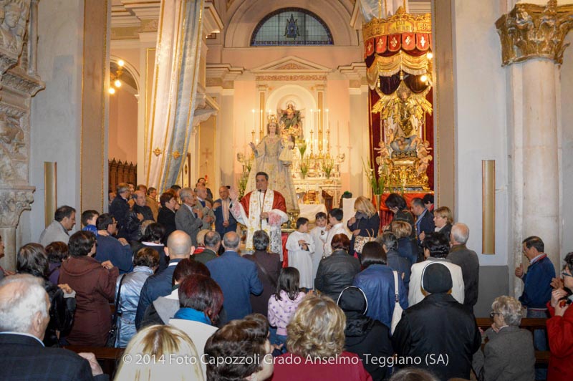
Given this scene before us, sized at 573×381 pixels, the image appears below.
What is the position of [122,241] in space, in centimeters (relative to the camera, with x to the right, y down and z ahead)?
(-198, 62, 631)

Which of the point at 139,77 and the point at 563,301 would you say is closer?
the point at 563,301

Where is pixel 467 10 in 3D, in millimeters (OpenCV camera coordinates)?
(2357, -2348, 6805)

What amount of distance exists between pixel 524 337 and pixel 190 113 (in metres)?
8.47

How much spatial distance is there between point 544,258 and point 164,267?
3.61 metres

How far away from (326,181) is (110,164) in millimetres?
7688

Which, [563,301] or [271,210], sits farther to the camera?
[271,210]

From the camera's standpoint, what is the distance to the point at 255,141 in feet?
69.5

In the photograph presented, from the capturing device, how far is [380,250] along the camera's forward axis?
4.47 metres

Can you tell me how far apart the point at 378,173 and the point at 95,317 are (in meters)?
11.0

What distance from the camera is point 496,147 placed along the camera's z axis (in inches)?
265

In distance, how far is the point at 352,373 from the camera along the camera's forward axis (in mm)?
2523

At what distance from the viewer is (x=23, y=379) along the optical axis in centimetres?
206

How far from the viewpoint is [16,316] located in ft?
7.34

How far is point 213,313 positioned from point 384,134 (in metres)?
14.2

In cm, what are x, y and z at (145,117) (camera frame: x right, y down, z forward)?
(-361, -187, 1331)

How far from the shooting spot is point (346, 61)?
21.8m

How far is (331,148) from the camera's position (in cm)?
2081

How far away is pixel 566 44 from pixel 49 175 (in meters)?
6.81

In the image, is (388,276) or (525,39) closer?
(388,276)

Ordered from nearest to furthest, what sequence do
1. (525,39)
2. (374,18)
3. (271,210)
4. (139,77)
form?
(525,39) → (271,210) → (374,18) → (139,77)

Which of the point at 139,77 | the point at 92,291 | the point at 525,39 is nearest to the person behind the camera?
the point at 92,291

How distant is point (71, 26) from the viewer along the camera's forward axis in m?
6.91
